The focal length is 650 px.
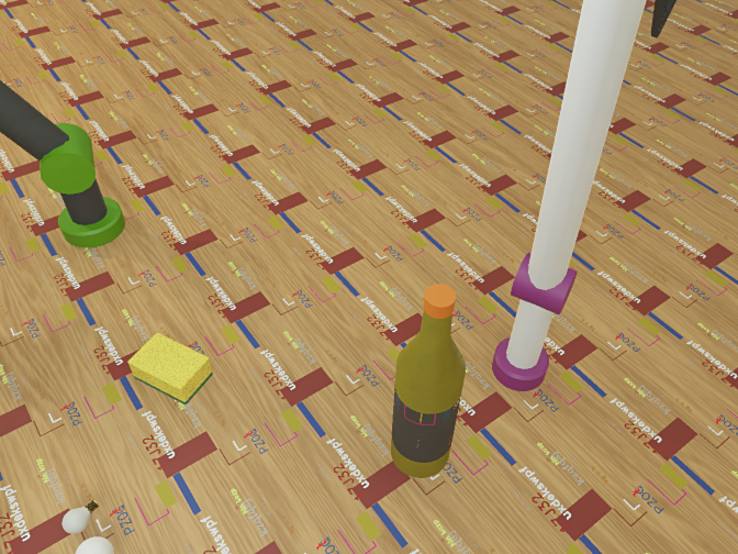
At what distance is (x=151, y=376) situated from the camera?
0.884m

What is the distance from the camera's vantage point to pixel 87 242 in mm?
1082

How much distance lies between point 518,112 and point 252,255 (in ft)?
2.220

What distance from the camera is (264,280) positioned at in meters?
1.048

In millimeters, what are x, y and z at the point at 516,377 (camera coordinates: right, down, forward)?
(201, 137, 884)

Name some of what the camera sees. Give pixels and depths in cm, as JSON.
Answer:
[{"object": "bottle", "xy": [427, 390], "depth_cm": 68.2}, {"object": "bulb", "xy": [78, 518], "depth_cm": 75.9}, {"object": "sponge", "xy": [170, 368], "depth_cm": 88.3}]

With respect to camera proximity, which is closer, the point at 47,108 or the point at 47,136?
the point at 47,136

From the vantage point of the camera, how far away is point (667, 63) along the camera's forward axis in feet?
5.088

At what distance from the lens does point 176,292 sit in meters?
1.030

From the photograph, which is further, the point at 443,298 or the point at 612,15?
the point at 443,298

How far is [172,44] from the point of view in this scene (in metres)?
1.570

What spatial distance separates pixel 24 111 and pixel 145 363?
393 millimetres

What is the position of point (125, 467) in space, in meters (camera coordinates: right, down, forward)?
(-0.302, 0.237, 0.829)

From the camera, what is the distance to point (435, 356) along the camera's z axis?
665 millimetres

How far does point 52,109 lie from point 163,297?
612 millimetres

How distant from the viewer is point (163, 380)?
2.863 feet

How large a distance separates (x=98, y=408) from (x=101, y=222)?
339 mm
